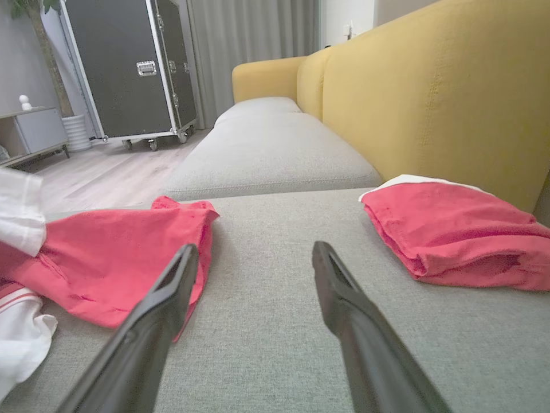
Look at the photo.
- nearer of pixel (494, 42) and pixel (281, 97): pixel (494, 42)
- depth at pixel (193, 44) (metres): 3.3
- camera-nearest of pixel (181, 105) and pixel (94, 168): pixel (94, 168)
